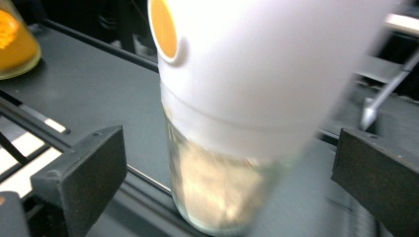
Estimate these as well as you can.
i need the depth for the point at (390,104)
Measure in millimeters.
1721 mm, roughly.
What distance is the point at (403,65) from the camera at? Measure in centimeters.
Somewhere near 154.7 cm.
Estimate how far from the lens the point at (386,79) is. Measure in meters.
The camera is 1.662 m from the point at (386,79).
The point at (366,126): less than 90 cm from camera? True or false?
false
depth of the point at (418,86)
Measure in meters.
Estimated at 1.723 m.
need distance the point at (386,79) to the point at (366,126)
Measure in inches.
Close to 18.3 in.
